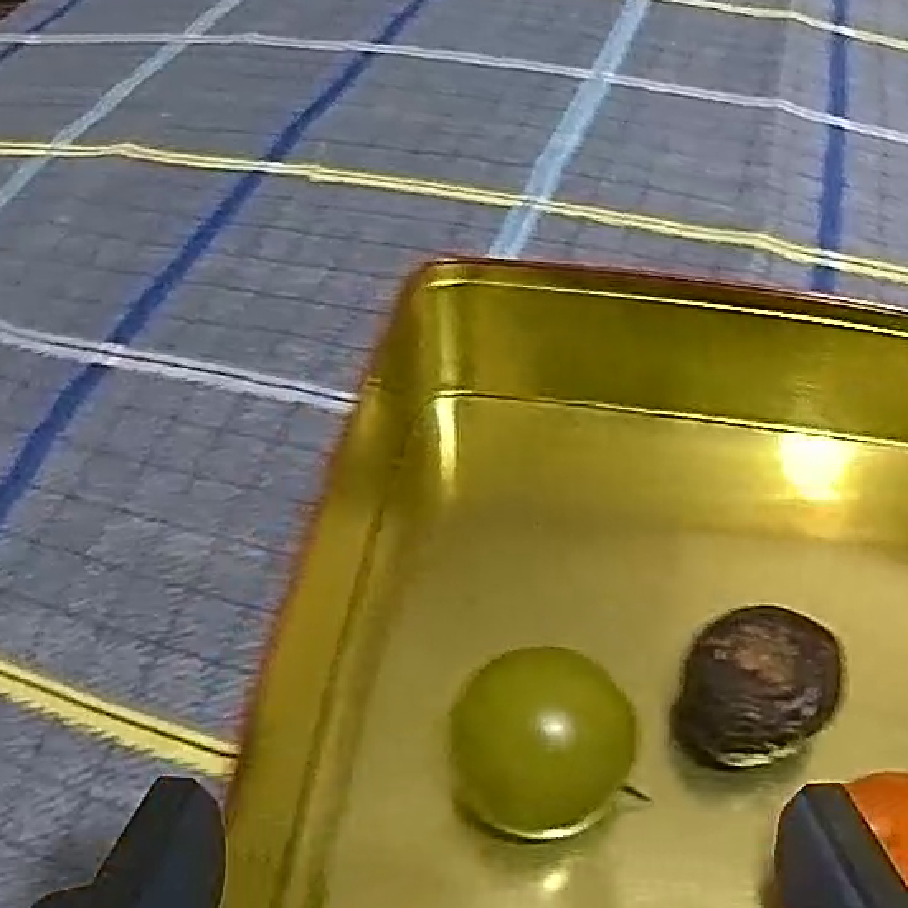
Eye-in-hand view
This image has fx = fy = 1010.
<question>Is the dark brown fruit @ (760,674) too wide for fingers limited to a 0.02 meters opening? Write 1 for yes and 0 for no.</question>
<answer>1</answer>
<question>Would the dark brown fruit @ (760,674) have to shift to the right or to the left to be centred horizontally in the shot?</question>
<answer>left</answer>
